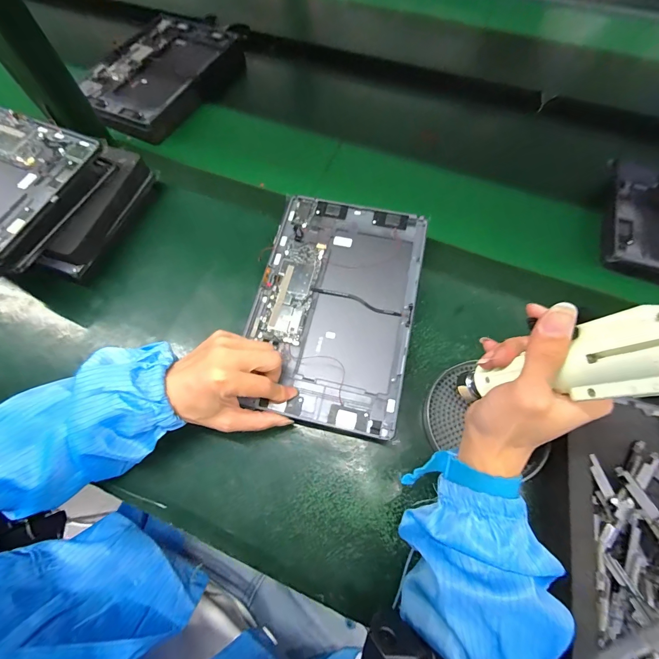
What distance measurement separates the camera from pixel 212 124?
506 mm

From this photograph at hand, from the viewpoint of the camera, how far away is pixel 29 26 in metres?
0.44

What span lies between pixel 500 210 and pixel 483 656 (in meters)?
0.45

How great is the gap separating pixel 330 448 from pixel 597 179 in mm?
494

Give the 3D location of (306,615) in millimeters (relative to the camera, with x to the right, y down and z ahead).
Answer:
(-30, 380, 430)

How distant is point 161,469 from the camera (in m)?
0.32

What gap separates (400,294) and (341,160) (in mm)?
258

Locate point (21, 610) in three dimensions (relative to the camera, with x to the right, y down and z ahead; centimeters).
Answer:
(-21.6, 19.7, 22.7)

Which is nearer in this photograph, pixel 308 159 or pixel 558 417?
pixel 558 417

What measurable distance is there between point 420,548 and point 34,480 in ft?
1.02

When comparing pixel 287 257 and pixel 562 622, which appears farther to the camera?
pixel 287 257

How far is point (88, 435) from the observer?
0.26 meters

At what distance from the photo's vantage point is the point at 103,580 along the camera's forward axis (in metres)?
0.28

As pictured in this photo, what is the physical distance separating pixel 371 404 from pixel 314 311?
114 millimetres

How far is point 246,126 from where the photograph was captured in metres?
0.50

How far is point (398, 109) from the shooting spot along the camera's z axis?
1.877 feet

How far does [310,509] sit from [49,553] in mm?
218

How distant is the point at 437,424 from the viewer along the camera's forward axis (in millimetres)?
320

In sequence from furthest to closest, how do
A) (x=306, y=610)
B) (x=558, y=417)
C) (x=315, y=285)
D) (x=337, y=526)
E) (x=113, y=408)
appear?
(x=306, y=610) → (x=315, y=285) → (x=337, y=526) → (x=113, y=408) → (x=558, y=417)

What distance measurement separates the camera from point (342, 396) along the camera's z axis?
1.032ft

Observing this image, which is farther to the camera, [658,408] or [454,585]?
[658,408]

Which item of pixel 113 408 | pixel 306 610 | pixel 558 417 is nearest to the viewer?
pixel 558 417

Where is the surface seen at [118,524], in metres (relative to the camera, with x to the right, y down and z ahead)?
(-0.208, 0.192, 0.319)
